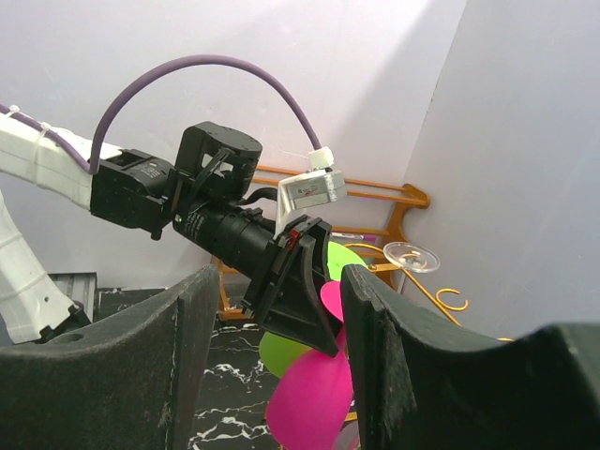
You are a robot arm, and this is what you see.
Q1. What distance separates the surface at (380, 222) from the surface at (491, 82)? Tell me briefly.
A1. 17.1 in

Q2. So which is further, the surface at (285, 399) or the surface at (541, 188)? Tell me briefly.
A2. The surface at (541, 188), I'd say.

Q3. If I'm looking through this camera, how far away is the surface at (515, 58)? Tell me briefly.
A3. It's roughly 29.1 in from the lens.

Q4. What's the camera depth reading for the surface at (487, 81)? Tell me briefly.
A4. That's 31.2 in.

Q5. Which one is closer up, the surface at (380, 222) or the surface at (491, 82)? Tell me briefly.
A5. The surface at (491, 82) is in front.

Q6. Compute the depth of the surface at (502, 260) in camera coordinates. Tell me briefly.
A6. 30.0 in, roughly.

